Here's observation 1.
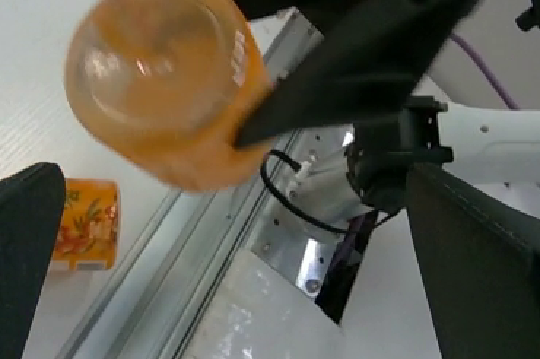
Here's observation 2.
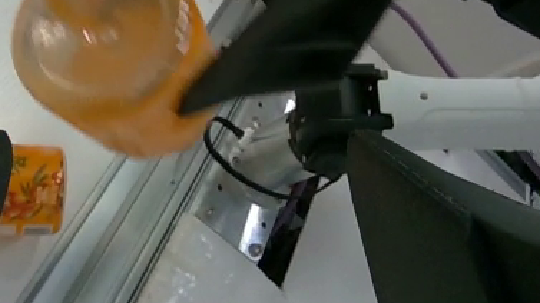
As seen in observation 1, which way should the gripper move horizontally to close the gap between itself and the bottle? left
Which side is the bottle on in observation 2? left
